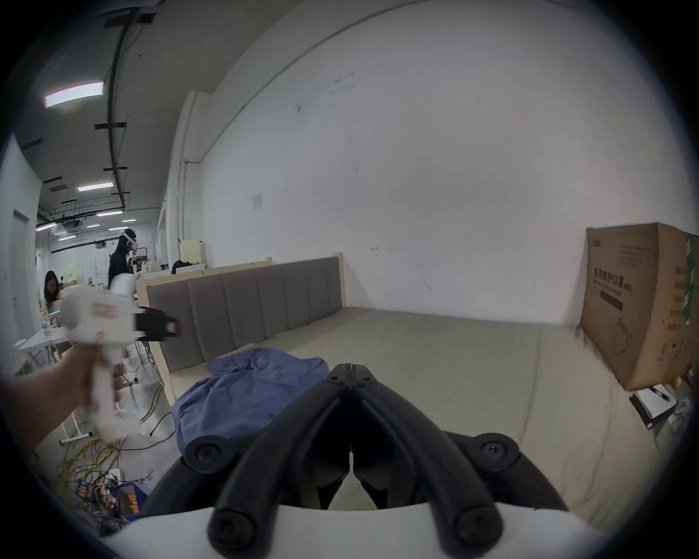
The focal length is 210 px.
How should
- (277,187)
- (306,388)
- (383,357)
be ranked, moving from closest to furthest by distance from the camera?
(306,388) < (383,357) < (277,187)

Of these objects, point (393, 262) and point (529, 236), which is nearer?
point (529, 236)

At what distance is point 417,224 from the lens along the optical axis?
3.622ft

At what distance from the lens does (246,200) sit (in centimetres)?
213.6

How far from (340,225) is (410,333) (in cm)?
88.0

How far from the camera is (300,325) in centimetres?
113.2

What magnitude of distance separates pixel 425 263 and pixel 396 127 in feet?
2.845

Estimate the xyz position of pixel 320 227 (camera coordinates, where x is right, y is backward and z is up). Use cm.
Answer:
(-21.4, -152.2, 39.5)

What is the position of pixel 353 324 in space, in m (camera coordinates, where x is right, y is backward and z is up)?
(0.022, -1.100, -0.238)

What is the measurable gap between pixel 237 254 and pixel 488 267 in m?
2.628

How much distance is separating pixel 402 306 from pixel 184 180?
4.830 meters

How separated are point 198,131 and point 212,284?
3.907 metres

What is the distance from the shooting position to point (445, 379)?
0.532 m

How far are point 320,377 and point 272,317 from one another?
0.504 meters

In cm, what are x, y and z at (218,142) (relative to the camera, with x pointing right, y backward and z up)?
(-233.0, -266.3, 244.6)

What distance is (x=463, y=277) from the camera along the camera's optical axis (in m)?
0.995

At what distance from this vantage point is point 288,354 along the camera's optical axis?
28.74 inches

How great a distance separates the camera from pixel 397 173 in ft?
3.643

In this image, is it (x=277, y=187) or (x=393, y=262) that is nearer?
(x=393, y=262)

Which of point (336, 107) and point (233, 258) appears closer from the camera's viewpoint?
point (336, 107)

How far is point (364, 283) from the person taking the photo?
4.508ft

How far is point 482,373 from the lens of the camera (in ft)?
1.687

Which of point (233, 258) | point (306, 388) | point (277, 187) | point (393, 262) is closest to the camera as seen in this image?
point (306, 388)
